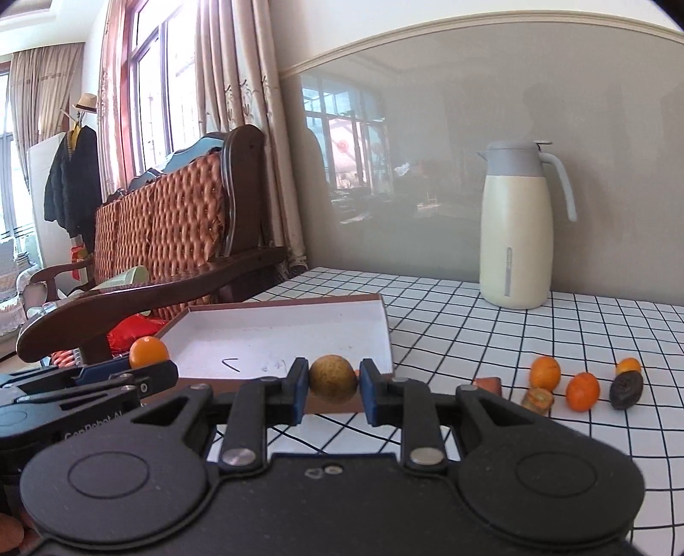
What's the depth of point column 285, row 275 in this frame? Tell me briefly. From where the picture was taken, point column 285, row 275 is about 34 inches away.
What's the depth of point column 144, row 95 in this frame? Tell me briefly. From where the picture was taken, point column 144, row 95 is about 60 inches away.
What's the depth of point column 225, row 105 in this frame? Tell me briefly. From where the picture was taken, point column 225, row 105 is about 31 inches away.
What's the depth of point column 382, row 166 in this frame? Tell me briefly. From where the picture was taken, point column 382, row 166 is about 26 inches away.
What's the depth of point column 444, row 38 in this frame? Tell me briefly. From where the picture was taken, point column 444, row 38 is about 19 inches away.
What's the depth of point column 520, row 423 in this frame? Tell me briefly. From where the picture was taken, point column 520, row 423 is about 3 inches away.
